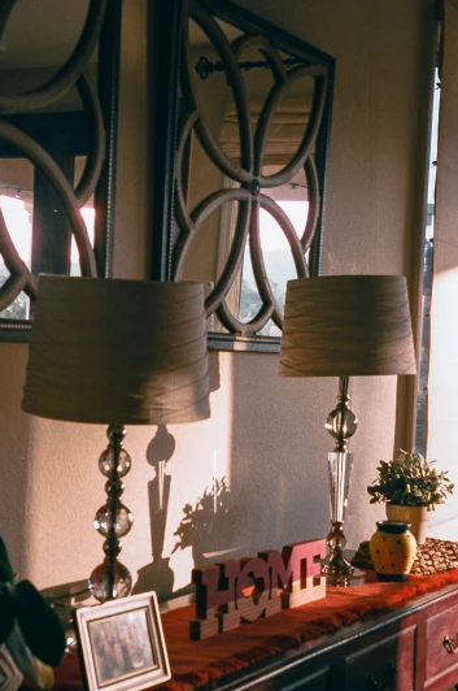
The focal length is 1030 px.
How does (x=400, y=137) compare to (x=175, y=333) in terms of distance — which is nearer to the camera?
(x=175, y=333)

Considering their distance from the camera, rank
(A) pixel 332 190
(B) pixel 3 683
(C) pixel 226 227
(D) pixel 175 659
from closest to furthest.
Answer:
(B) pixel 3 683, (D) pixel 175 659, (C) pixel 226 227, (A) pixel 332 190

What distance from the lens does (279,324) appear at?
2.63 m

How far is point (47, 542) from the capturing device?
195 centimetres

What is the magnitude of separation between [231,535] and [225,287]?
1.98 ft

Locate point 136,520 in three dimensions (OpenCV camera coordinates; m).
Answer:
(-0.20, 0.37, 2.19)

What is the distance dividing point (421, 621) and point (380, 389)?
95cm

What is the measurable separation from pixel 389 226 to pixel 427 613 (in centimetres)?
128

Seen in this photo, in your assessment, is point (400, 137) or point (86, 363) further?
point (400, 137)

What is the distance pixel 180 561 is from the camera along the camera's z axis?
7.58 ft

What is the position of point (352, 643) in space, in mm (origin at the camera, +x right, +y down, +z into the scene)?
(250, 602, 2067)

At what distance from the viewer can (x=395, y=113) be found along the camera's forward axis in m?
3.21

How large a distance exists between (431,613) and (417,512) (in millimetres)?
343

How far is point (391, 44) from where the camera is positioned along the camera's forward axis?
3.18m

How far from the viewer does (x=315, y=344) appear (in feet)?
7.59

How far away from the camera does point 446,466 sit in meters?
3.57

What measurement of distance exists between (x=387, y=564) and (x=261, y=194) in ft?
3.08

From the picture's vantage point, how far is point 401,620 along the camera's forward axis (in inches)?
89.2

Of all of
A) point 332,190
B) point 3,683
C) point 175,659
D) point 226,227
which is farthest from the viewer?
point 332,190

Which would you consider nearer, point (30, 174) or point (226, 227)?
point (30, 174)

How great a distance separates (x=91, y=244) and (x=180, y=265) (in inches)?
11.9

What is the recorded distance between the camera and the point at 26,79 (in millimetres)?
1845

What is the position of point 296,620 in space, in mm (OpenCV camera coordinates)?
(135, 548, 2043)
